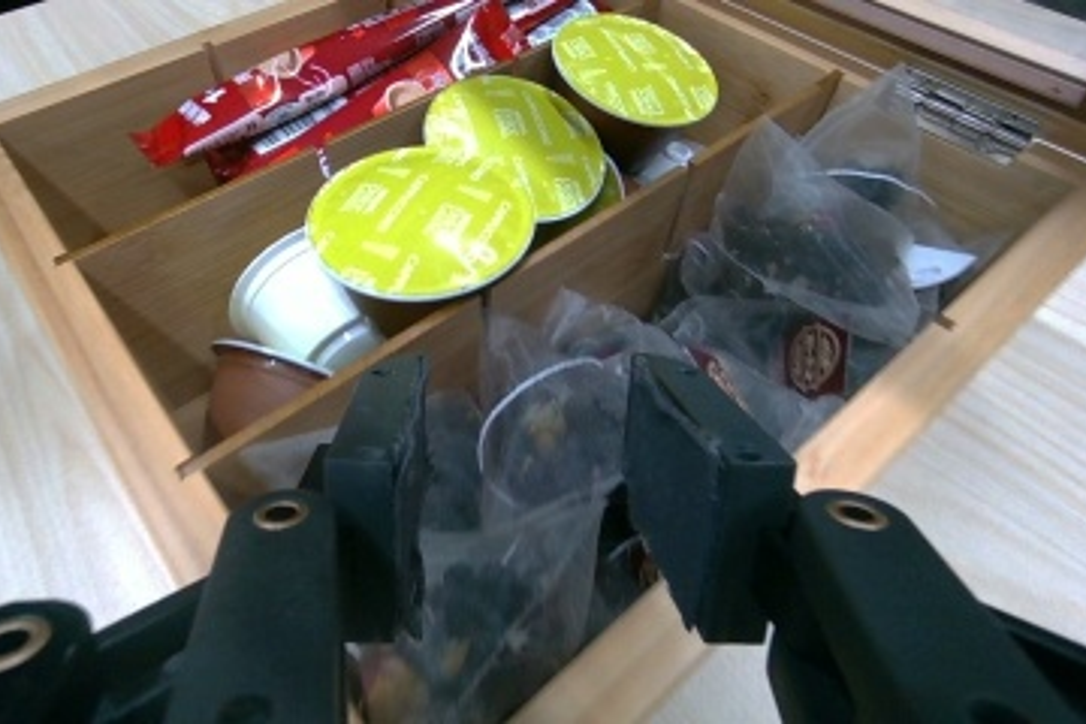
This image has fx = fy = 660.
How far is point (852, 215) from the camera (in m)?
0.157
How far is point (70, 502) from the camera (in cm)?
19.7
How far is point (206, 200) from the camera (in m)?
0.165
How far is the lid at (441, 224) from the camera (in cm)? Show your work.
True size: about 5.2 cm
Edge pixels: (309, 224), (535, 224)
Size in pixels = 535 - 309 = 226 px
Depth = focal length * true size / size in pixels = 660 * 5.2 / 226 = 15.2 cm
